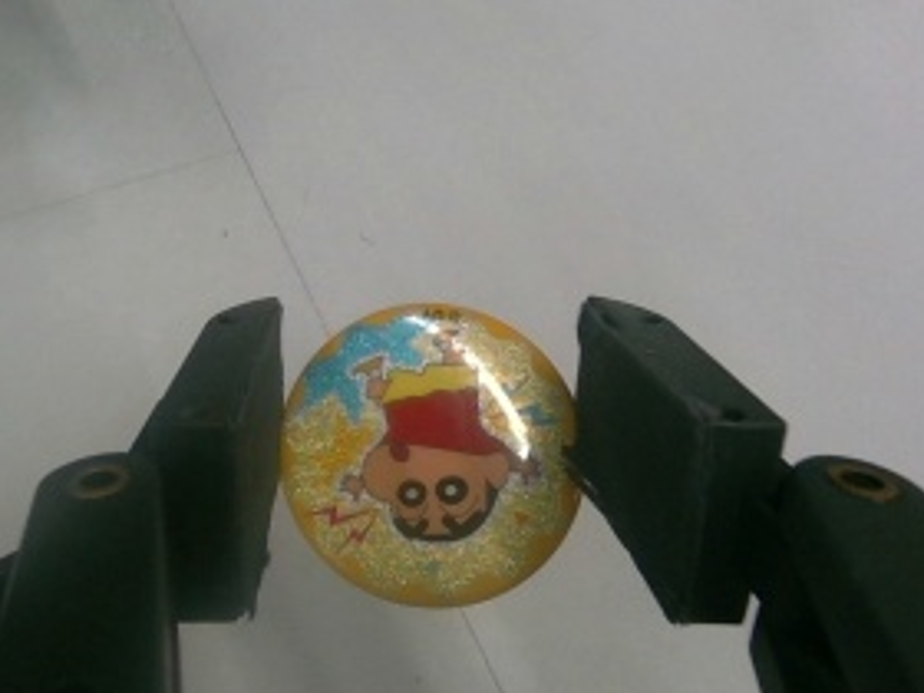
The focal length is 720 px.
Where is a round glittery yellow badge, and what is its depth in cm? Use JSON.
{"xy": [430, 490], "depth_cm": 8.2}
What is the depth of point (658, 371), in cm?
7.5
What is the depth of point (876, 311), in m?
0.206
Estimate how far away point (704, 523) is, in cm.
6.8
